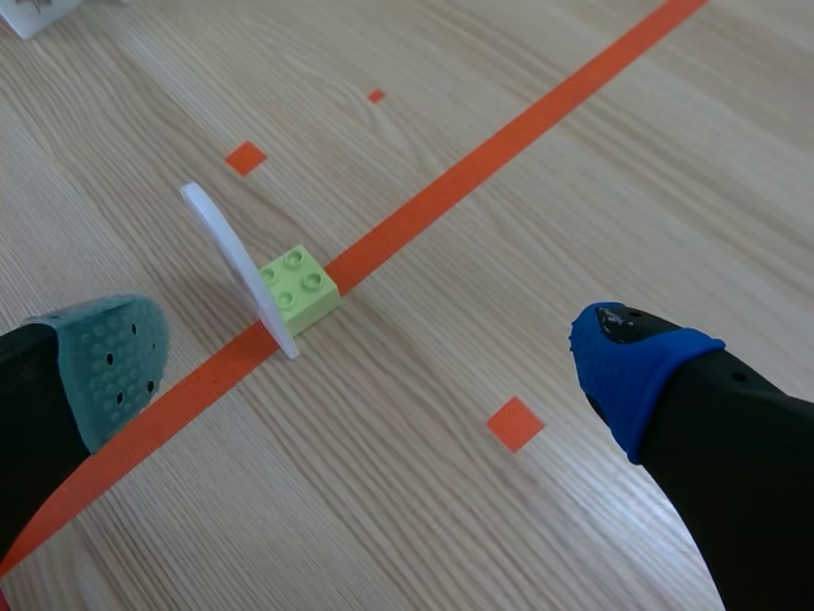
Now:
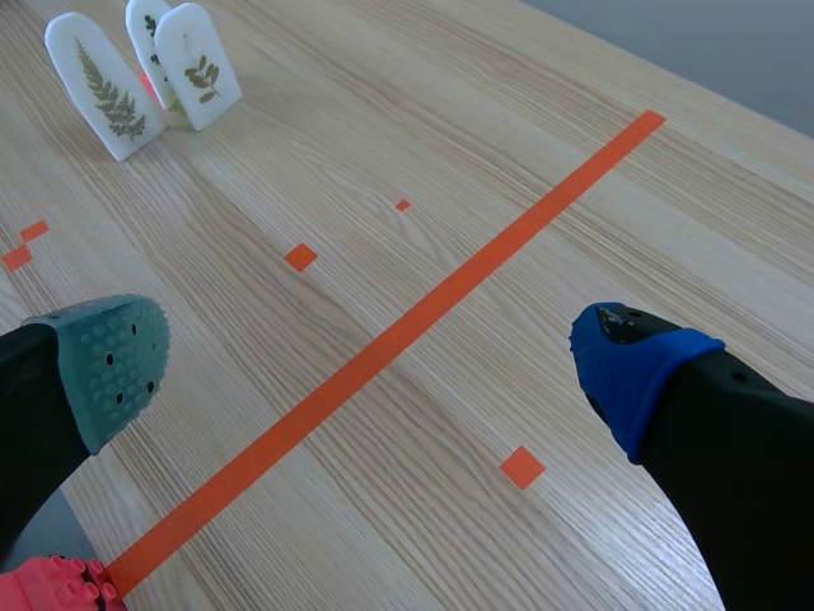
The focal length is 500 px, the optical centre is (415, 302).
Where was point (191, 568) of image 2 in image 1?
[88, 543]
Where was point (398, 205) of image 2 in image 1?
[371, 96]
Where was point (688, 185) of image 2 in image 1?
[740, 75]
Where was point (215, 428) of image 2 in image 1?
hidden
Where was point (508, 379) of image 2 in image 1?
[501, 313]
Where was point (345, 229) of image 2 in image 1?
[303, 125]
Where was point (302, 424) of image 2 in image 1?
[236, 365]
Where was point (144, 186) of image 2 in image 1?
[54, 70]
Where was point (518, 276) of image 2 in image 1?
[519, 185]
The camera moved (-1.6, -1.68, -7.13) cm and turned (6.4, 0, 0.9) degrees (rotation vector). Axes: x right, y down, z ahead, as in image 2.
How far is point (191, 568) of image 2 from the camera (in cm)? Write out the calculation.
Same point in image 1: (88, 543)
Lens distortion: small
Corrected for the turn = (88, 543) rotated by (-6.4, 0, -0.9) degrees = (71, 622)
Shift in x = 71 - 191 = -120 px
Pixels from centre = 71 - 415 = -344 px
Depth = (focal length * move right - pixels from centre * move ahead) / shift = (500 * (-1.6) - (-344) * (-7.13)) / (-120) = (-800 - 2452.72) / (-120) = -3252.72 / (-120) = 27.1 cm
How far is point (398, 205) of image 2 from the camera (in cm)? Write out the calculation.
Same point in image 1: (371, 96)
Lens distortion: small
Corrected for the turn = (371, 96) rotated by (-6.4, 0, -0.9) degrees = (370, 159)
Shift in y = 159 - 205 = -46 px
Pixels from centre = 159 - 302 = -143 px
Depth = (focal length * move down - pixels from centre * move ahead) / shift = (500 * (-1.68) - (-143) * (-7.13)) / (-46) = (-840 - 1019.59) / (-46) = -1859.59 / (-46) = 40.4 cm
